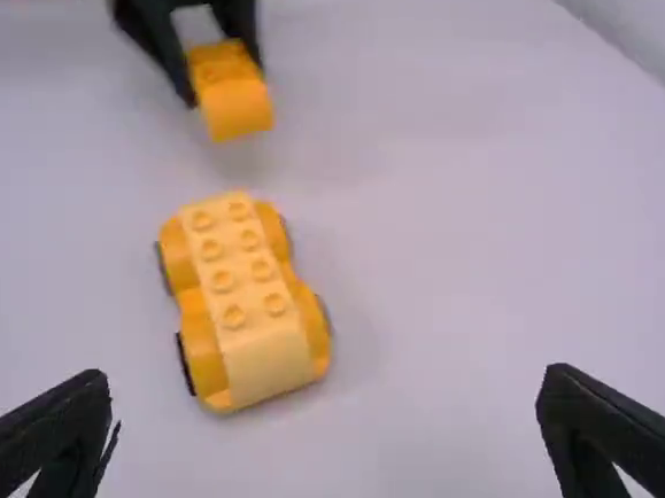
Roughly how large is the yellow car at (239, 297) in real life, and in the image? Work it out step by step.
Actual size ≈ 8.9 cm
Edge pixels: (207, 200), (272, 396)
Size in pixels = sqrt((272 - 207)^2 + (396 - 200)^2) = 206 px
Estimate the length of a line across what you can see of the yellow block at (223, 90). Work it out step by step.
Actual size ≈ 3.2 cm
Edge pixels: (199, 98), (262, 79)
Size in pixels = sqrt((262 - 199)^2 + (98 - 79)^2) = 66 px
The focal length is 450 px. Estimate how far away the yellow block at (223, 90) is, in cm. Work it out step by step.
Depth = focal length * actual size / size in pixels = 450 * 3.2 / 66 = 21.8 cm
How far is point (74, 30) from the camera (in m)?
0.344
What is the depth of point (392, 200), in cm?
26.8
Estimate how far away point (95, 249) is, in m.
0.228
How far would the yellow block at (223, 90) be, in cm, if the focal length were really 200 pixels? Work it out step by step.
Depth = focal length * actual size / size in pixels = 200 * 3.2 / 66 = 9.7 cm
